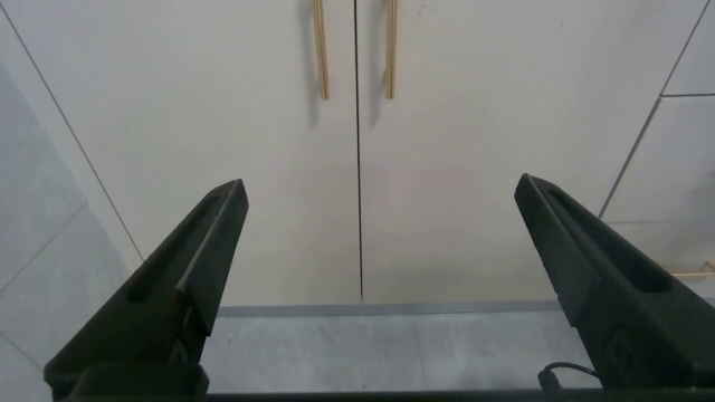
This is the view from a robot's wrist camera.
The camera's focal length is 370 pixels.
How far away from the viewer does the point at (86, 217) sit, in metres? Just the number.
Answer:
0.527
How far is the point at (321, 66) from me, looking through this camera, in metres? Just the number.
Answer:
0.404
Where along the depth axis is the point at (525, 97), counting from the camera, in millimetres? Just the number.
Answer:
437
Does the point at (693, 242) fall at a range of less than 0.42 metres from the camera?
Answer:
No.
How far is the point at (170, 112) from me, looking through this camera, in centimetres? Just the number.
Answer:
43.9
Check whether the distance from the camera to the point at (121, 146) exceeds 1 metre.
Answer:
No.
